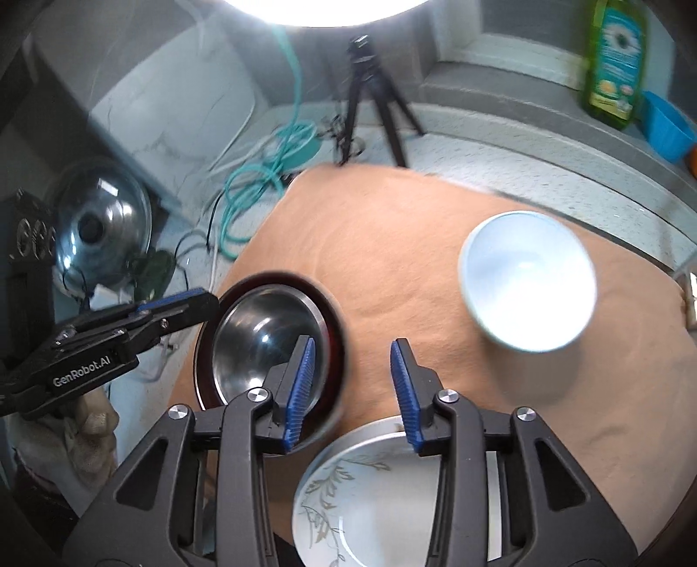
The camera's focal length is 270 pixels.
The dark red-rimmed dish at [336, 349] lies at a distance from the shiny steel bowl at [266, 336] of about 6.8 centimeters.
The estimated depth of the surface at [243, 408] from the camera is 6.9 centimeters.
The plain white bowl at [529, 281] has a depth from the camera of 18.6 centimeters.
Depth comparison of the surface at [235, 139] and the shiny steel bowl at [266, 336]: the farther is the surface at [235, 139].
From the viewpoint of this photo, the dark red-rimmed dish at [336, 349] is 17.1 centimeters away.
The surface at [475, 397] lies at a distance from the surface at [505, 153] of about 33.7 centimeters.
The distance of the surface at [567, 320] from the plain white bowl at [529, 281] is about 5.1 centimeters.
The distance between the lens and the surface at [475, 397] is 18.4 centimeters.
